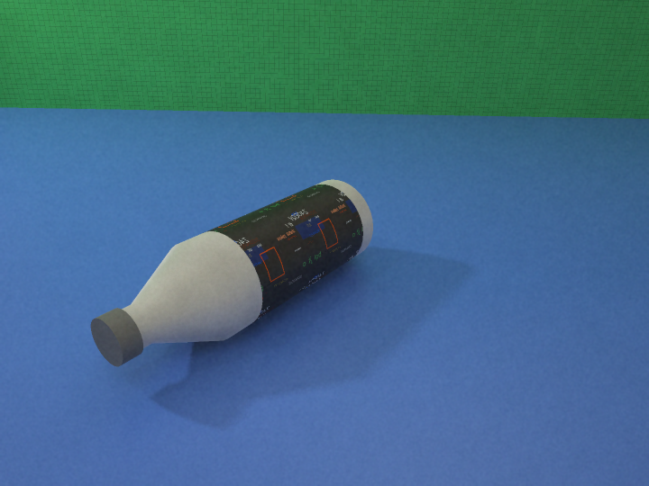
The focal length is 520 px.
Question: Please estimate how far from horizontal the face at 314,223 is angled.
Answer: 43°

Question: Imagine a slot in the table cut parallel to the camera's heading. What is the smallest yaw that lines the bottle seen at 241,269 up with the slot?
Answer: 37°

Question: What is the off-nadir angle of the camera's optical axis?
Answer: 63°

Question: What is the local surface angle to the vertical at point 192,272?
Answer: 55°

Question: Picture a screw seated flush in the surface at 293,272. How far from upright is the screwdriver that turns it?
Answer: 83°

